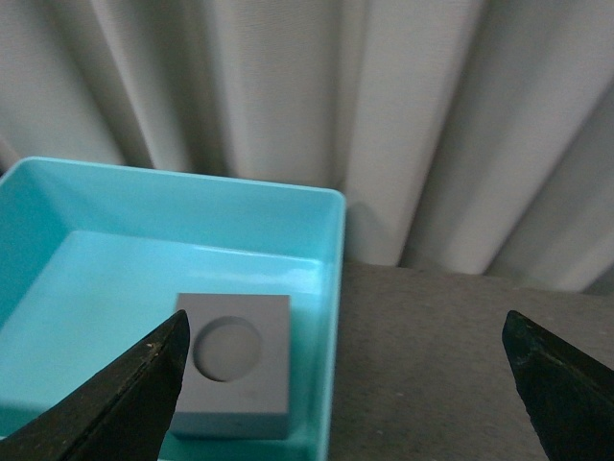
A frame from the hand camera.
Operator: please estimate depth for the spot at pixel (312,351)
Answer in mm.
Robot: Depth: 367 mm.
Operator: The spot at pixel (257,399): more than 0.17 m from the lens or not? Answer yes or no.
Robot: yes
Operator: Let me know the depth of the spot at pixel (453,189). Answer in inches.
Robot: Somewhere near 15.2 in.
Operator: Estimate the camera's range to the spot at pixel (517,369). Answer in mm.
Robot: The camera is 94 mm from the spot at pixel (517,369).
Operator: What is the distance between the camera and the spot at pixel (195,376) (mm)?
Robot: Depth: 262 mm.
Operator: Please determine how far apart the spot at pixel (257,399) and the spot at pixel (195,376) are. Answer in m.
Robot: Around 0.046 m, point to point.
